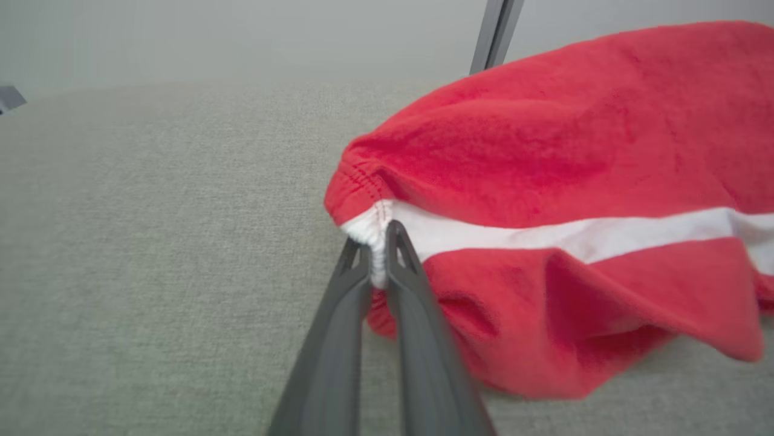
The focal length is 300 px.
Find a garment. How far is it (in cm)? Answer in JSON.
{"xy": [568, 174], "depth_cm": 13.7}
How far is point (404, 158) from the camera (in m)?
0.12
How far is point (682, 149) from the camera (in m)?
0.14
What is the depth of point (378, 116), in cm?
24.4
